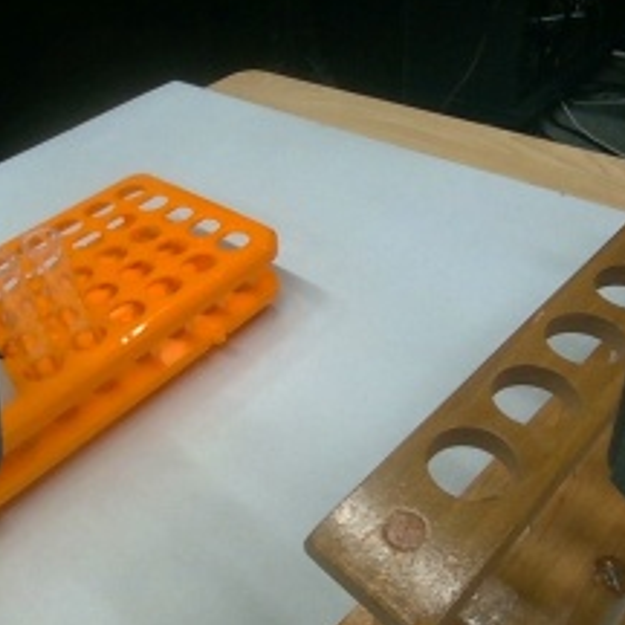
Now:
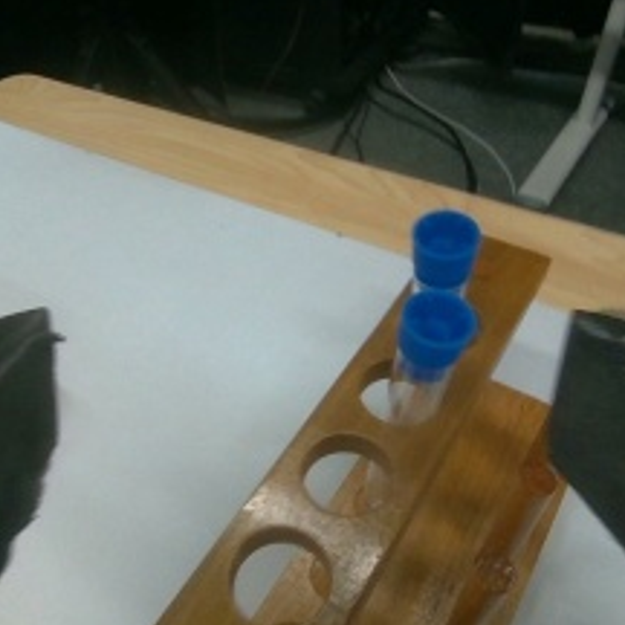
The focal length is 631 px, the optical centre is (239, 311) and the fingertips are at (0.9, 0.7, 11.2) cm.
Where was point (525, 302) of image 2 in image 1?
out of view
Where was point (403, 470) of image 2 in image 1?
out of view
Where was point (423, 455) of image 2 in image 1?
out of view
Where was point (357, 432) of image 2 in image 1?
out of view
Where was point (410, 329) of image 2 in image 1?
out of view
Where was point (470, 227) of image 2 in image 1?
out of view
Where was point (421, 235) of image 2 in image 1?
out of view
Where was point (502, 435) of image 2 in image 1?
out of view
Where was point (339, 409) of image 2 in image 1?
[620, 250]
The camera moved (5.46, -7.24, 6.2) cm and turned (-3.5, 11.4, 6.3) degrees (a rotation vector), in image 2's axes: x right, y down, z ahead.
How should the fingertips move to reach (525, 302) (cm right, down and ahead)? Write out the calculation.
In image 1: out of view, so can't triangulate
Estimated depth ≈ 19.4 cm
Right of the camera = (x − centre x) × depth / focal length = (525 − 239) × 19.4 / 631 = 8.8 cm
Down from the camera = (y − centre y) × depth / focal length = (302 − 311) × 19.4 / 631 = -0.3 cm
Offset = (right, down, depth) − fingertips = (8.8, -0.3, 19.4) − (0.9, 0.7, 11.2) = (7.9, -1.0, 8.2) cm
If I closed now, would that point be between the fingertips? no
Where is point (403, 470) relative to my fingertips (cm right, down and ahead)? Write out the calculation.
In image 1: out of view, so can't triangulate
Estimated depth ≈ 15.6 cm
Right of the camera = (x − centre x) × depth / focal length = (403 − 239) × 15.6 / 631 = 4.1 cm
Down from the camera = (y − centre y) × depth / focal length = (470 − 311) × 15.6 / 631 = 3.9 cm
Offset = (right, down, depth) − fingertips = (4.1, 3.9, 15.6) − (0.9, 0.7, 11.2) = (3.2, 3.2, 4.4) cm
If I closed now, would that point be between the fingertips? no
